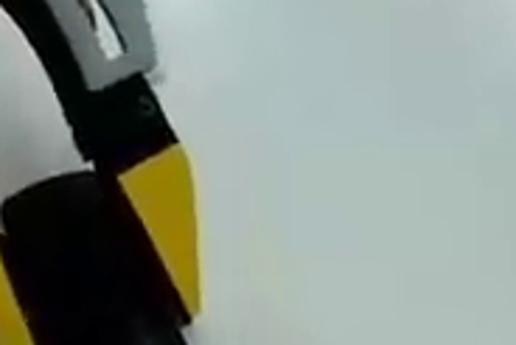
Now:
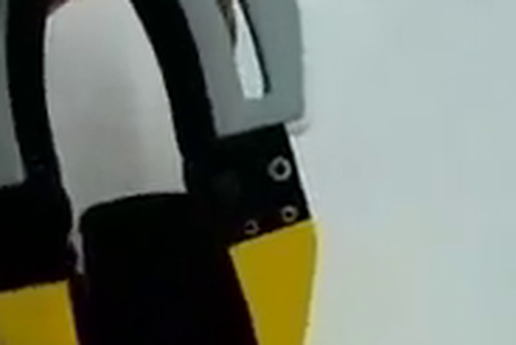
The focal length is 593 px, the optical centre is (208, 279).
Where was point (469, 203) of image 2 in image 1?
[345, 139]
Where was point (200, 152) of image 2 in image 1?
[80, 110]
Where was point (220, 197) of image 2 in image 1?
[103, 140]
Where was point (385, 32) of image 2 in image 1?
[248, 21]
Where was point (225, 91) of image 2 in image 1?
[92, 58]
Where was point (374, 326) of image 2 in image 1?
[278, 251]
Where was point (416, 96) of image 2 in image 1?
[283, 66]
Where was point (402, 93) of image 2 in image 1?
[270, 66]
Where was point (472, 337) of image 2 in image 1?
[370, 244]
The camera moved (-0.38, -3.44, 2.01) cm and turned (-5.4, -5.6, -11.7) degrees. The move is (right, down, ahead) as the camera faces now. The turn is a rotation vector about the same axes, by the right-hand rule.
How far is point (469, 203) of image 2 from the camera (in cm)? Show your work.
Same point in image 1: (345, 139)
Lens distortion: too large to triangulate
Estimated depth ≈ 19.0 cm
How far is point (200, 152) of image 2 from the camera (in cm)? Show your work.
Same point in image 1: (80, 110)
Lens distortion: too large to triangulate
Estimated depth ≈ 13.0 cm
